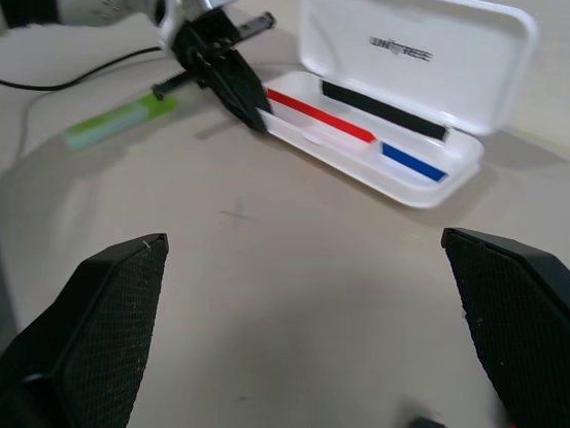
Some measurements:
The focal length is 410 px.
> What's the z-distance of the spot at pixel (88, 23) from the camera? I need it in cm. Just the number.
34
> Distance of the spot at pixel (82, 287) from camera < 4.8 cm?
no
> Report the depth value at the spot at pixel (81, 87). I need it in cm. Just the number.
44
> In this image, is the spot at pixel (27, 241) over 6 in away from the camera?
yes
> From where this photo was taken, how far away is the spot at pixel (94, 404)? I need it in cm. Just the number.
6
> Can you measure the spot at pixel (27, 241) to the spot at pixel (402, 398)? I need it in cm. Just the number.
27
